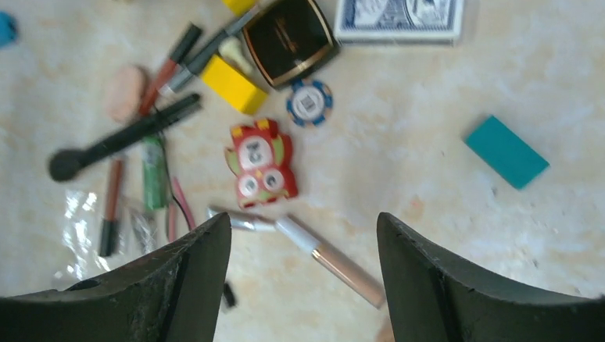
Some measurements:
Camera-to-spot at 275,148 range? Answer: 27.4 cm
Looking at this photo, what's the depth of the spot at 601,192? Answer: 21.5 cm
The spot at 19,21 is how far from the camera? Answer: 40.4 cm
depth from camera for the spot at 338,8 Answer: 25.7 cm
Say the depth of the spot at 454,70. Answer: 24.6 cm
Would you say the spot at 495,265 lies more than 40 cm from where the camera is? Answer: No
